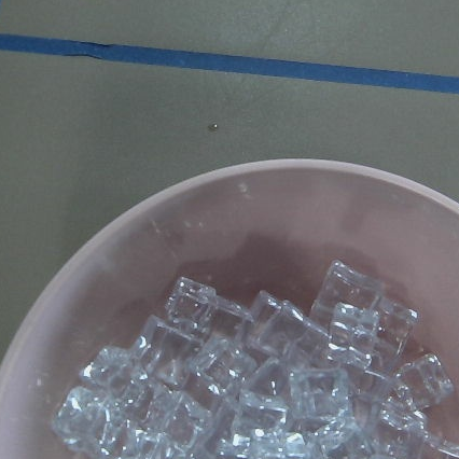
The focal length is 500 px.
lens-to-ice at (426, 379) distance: 224 mm
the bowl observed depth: 210 mm
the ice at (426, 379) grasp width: 19 mm
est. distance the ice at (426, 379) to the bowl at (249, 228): 106 mm
